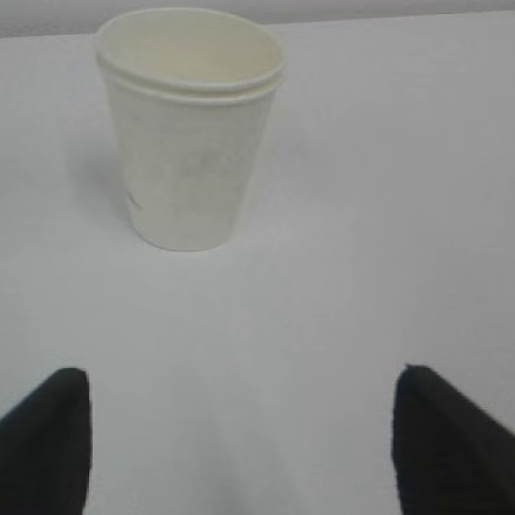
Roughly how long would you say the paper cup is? Approx. 10.7 centimetres.
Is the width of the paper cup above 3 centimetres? Yes.
